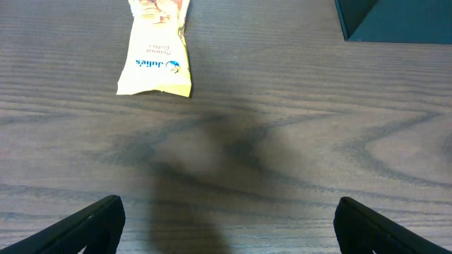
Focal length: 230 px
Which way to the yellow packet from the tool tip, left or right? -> Left.
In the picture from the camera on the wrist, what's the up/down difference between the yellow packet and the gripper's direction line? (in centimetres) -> Up by 2.7 cm.
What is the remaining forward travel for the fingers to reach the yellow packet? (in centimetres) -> 13.7 cm.
